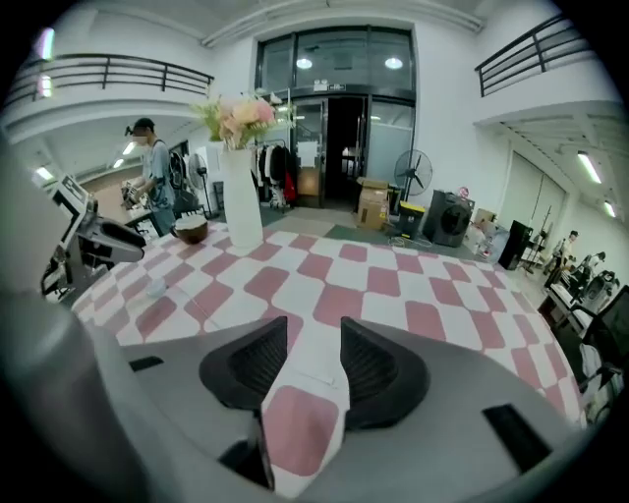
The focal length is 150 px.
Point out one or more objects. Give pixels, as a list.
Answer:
- person (151, 166)

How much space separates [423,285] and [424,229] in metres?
2.851

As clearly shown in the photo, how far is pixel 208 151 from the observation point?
283.6 centimetres

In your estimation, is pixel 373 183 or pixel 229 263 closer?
pixel 229 263

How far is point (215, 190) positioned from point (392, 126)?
4.293m

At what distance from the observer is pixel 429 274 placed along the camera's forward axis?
28.2 centimetres

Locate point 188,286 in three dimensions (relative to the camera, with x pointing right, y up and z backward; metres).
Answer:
(-0.251, -0.077, -0.234)

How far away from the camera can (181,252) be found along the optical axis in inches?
13.03

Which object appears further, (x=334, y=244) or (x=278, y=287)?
(x=334, y=244)

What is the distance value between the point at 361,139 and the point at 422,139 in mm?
1169

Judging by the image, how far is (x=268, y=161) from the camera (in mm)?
2615

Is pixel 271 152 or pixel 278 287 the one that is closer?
pixel 278 287

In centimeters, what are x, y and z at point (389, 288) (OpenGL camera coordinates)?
(13.6, -7.6, -25.4)

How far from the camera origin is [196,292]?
0.736 ft

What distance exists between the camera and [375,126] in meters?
2.326

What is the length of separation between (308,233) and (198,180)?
3045 mm

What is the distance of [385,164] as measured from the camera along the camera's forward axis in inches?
103.46

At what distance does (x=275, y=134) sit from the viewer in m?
2.832
